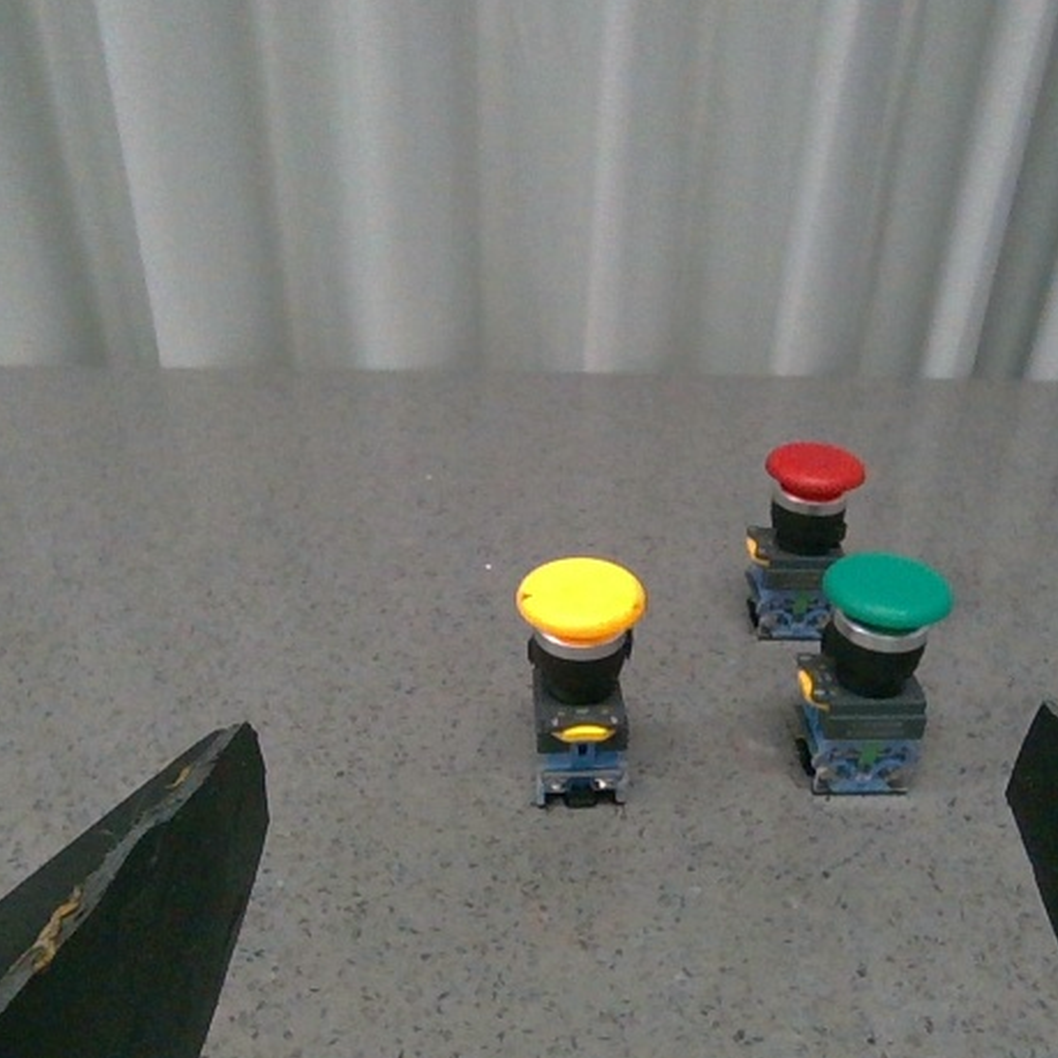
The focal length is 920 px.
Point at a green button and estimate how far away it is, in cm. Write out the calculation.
Position in the image: (888, 591)
Endpoints: (826, 593), (950, 593)
Span in the image = 950 − 826 = 124 px
True span ≈ 3.6 cm
Distance = focal length × true span / span in the image = 920 × 3.6 / 124 = 26.7 cm
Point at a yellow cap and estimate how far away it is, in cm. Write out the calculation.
Position in the image: (579, 602)
Endpoints: (517, 601), (644, 601)
Span in the image = 644 − 517 = 127 px
True span ≈ 3.8 cm
Distance = focal length × true span / span in the image = 920 × 3.8 / 127 = 27.5 cm
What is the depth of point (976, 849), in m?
0.288
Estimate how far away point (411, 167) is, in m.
0.622
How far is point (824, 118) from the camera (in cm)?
60.5
